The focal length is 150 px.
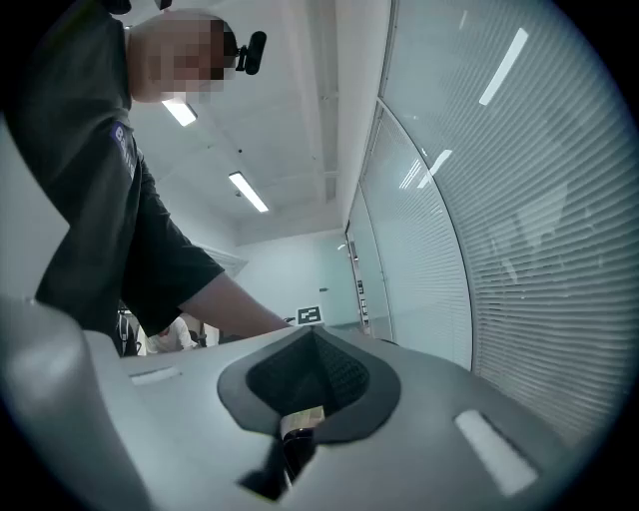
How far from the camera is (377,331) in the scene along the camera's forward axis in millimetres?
2027

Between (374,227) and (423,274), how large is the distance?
90.8 cm

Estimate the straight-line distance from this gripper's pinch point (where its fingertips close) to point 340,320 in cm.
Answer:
356.3

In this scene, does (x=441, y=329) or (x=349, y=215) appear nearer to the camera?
(x=441, y=329)

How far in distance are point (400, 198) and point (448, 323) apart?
0.899m

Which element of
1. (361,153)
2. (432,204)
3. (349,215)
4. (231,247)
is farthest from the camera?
(231,247)

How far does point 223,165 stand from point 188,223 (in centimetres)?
127.7

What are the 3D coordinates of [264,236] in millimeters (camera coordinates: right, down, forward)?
(-1465, -451, 3818)

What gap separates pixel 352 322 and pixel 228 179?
13.225ft

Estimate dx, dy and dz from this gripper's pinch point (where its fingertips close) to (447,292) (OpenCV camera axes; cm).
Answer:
(70.9, 16.6, 56.1)

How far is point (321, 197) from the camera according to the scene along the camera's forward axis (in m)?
3.678

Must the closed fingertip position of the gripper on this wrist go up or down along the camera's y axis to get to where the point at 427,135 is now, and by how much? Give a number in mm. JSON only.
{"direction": "up", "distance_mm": 662}

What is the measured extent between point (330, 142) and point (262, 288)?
3483 mm

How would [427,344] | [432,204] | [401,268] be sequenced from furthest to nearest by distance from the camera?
[401,268] > [427,344] > [432,204]

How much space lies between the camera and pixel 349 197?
240.3 cm

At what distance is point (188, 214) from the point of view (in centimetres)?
229.4

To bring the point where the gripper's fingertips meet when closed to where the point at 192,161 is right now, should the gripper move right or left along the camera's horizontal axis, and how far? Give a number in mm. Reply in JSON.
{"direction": "left", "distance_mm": 2106}

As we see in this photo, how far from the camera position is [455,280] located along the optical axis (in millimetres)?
605

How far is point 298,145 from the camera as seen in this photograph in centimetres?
222.8

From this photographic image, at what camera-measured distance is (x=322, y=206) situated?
154.55 inches

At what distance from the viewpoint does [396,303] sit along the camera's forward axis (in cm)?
133.9

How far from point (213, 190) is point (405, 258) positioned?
348.3 cm

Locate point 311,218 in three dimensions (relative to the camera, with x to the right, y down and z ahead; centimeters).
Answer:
(-22.9, -91.8, 387.0)

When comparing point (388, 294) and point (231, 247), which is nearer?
point (388, 294)

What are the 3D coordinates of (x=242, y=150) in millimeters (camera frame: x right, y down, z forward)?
(-1278, -1698, 2040)

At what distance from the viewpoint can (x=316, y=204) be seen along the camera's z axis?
3939mm

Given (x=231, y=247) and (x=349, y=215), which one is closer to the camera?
(x=349, y=215)
